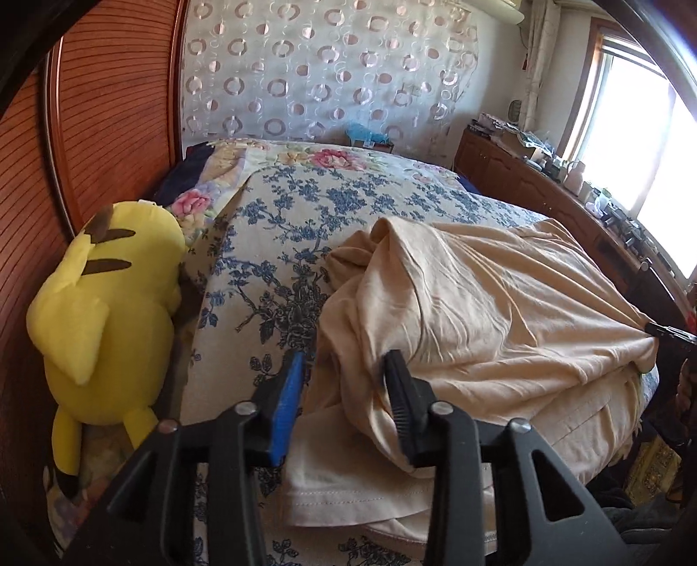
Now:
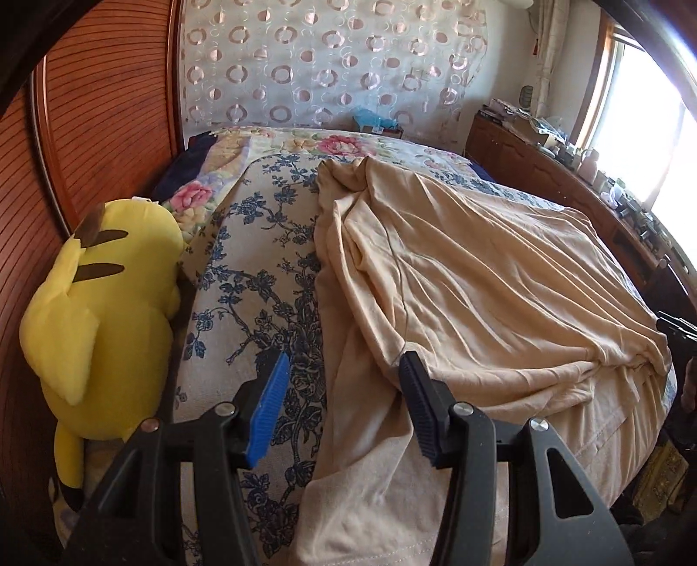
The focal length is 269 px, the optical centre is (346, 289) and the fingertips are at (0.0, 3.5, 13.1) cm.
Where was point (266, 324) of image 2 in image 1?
[269, 302]
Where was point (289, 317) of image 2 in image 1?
[288, 297]
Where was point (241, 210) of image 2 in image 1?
[245, 212]
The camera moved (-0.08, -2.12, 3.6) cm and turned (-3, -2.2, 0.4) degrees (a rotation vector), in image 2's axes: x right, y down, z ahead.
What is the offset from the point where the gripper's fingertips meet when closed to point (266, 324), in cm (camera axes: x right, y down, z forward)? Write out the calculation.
In image 1: (269, 302)
Lens distortion: small
Without the rotation = (269, 302) rotated by (3, 2.2, -0.4) degrees = (280, 288)
Disparity in y = 288 - 324 = -36 px
Pixels from centre = 288 - 289 = -1 px
Depth = (focal length * move down - pixels from centre * move ahead) / disparity = (269 * (-2.12) - (-1) * 3.6) / (-36) = (-570.28 - (-3.6)) / (-36) = -566.68 / (-36) = 15.7 cm
Right of the camera = (x - centre x) * depth / focal length = (266 - 346) * 15.7 / 269 = -4.7 cm
Down from the camera = (y - centre y) * depth / focal length = (324 - 289) * 15.7 / 269 = 2.0 cm
Offset = (right, down, depth) - fingertips = (-4.7, 2.0, 15.7) - (0.0, 3.5, 13.1) = (-4.7, -1.5, 2.6) cm
If I closed now, would that point be between the fingertips? no
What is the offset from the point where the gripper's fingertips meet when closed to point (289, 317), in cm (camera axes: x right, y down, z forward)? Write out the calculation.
In image 1: (288, 297)
Lens distortion: small
Without the rotation = (288, 297) rotated by (3, 2.2, -0.4) degrees = (299, 283)
Disparity in y = 283 - 317 = -34 px
Pixels from centre = 283 - 289 = -6 px
Depth = (focal length * move down - pixels from centre * move ahead) / disparity = (269 * (-2.12) - (-6) * 3.6) / (-34) = (-570.28 - (-21.6)) / (-34) = -548.68 / (-34) = 16.1 cm
Right of the camera = (x - centre x) * depth / focal length = (289 - 346) * 16.1 / 269 = -3.4 cm
Down from the camera = (y - centre y) * depth / focal length = (317 - 289) * 16.1 / 269 = 1.7 cm
Offset = (right, down, depth) - fingertips = (-3.4, 1.7, 16.1) - (0.0, 3.5, 13.1) = (-3.4, -1.8, 3.0) cm
If I closed now, would that point be between the fingertips? no
